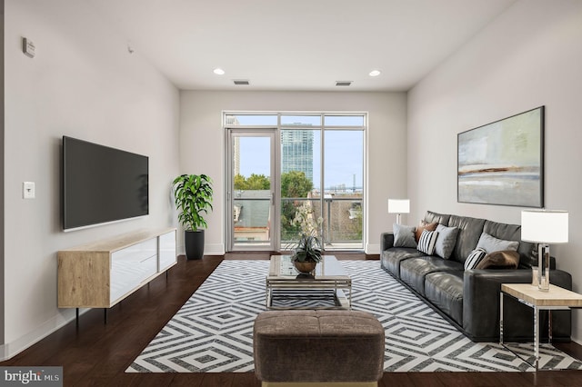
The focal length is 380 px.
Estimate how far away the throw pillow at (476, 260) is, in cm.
338.7
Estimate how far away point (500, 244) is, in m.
3.46
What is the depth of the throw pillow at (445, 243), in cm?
430.5
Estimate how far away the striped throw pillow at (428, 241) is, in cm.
462.1
